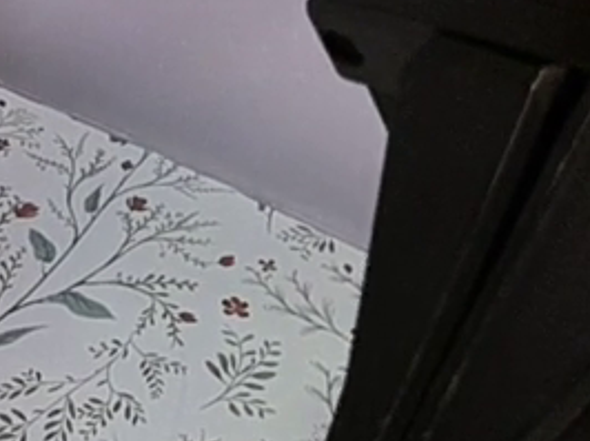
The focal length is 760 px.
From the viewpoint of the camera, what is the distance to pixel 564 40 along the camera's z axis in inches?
3.50

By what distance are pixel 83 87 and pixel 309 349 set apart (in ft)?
1.02

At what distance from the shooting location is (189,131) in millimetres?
592

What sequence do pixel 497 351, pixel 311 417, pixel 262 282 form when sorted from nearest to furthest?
pixel 497 351 < pixel 311 417 < pixel 262 282

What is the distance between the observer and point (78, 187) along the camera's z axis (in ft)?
1.62

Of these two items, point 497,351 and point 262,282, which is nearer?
point 497,351

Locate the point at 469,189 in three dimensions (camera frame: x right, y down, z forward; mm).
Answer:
(20, -4, 88)

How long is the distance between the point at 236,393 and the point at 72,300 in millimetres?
110

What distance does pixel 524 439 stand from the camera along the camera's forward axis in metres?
0.08

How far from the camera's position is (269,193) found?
0.59 meters

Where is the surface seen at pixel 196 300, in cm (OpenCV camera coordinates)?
(-5.9, 4.7, 44.6)

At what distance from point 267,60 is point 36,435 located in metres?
0.31

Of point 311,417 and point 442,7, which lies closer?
point 442,7

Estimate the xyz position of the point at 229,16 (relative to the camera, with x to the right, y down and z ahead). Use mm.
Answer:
(-47, -147, 529)

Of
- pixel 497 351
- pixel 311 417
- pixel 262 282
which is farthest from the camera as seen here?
pixel 262 282

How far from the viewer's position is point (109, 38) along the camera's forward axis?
57.5cm

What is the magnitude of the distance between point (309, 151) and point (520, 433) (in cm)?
49.1

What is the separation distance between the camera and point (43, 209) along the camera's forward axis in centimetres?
47.0

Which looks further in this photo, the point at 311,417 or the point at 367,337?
the point at 311,417

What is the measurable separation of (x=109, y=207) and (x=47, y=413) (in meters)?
0.17

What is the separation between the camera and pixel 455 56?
9.5 cm

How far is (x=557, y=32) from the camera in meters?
0.09

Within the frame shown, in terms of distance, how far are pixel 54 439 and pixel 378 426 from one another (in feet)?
1.00
